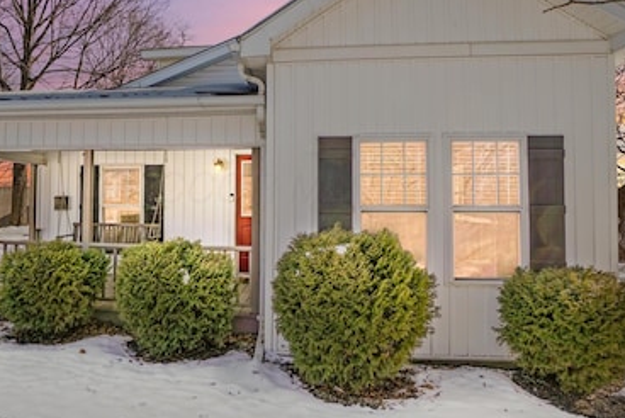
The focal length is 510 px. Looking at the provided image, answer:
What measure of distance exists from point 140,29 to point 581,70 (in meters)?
18.6

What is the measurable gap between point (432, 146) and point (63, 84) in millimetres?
17242

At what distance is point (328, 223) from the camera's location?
223 inches

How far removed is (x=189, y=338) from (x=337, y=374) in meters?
1.87

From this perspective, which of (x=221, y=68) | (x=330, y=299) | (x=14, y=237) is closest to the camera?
(x=330, y=299)

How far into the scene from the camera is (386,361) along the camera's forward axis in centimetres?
479

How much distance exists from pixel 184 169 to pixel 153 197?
84 cm

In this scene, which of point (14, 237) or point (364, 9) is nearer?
point (364, 9)

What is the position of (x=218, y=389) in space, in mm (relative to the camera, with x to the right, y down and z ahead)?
(-912, 1714, 4862)

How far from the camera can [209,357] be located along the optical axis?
228 inches

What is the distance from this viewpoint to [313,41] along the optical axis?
566cm

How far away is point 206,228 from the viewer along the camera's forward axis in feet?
30.9

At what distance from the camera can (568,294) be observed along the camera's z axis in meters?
4.82

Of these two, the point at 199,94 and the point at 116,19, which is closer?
the point at 199,94

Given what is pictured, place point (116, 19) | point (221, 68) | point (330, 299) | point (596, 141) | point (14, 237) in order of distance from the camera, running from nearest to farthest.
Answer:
point (330, 299)
point (596, 141)
point (221, 68)
point (14, 237)
point (116, 19)

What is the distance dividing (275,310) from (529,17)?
4105mm

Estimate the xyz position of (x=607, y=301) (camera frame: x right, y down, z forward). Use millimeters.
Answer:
(2556, 801, 4782)

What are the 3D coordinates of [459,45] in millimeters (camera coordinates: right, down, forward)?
(1568, -1781, 5621)

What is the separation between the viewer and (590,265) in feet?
18.2

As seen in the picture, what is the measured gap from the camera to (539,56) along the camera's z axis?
5.63 m

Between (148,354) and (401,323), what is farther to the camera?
(148,354)

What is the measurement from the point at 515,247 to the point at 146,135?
465 centimetres

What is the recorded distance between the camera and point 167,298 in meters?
5.64
